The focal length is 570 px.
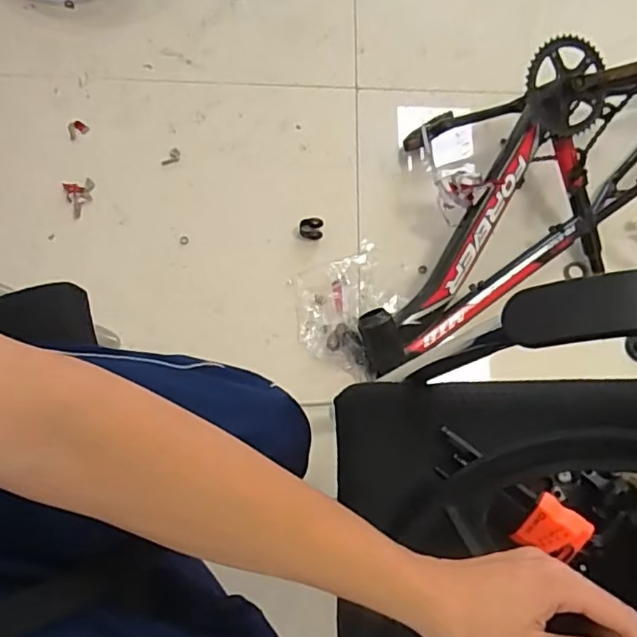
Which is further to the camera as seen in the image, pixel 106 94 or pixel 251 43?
pixel 251 43

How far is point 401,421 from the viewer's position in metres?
0.603

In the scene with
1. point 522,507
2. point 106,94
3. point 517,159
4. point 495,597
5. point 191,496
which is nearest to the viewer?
point 191,496

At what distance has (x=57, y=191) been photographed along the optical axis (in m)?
1.073

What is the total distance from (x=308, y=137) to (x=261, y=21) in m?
0.325

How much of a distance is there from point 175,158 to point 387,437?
2.501ft

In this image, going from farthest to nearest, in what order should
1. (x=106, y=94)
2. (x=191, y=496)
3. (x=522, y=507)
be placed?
(x=106, y=94)
(x=522, y=507)
(x=191, y=496)

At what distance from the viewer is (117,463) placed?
26.7cm

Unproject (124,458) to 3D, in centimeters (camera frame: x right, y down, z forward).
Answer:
(-9.5, 6.8, 26.8)

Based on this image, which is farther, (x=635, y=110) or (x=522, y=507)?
(x=635, y=110)

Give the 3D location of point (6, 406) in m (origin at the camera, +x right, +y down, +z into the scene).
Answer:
(-0.136, 0.038, 0.239)

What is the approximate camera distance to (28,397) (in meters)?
0.244

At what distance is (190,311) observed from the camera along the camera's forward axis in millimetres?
1050

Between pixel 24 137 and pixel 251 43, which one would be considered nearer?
pixel 24 137

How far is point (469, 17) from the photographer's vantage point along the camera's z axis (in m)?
1.353

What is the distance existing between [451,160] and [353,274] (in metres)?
0.361

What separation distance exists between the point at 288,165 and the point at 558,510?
33.05 inches

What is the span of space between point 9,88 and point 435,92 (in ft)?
2.842

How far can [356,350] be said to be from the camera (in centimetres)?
101.1

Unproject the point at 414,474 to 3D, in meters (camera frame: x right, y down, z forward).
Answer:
(0.095, 0.159, 0.578)

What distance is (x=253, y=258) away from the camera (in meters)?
1.079

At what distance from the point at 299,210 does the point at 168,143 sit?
289mm

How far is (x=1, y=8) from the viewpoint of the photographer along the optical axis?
116.8 centimetres
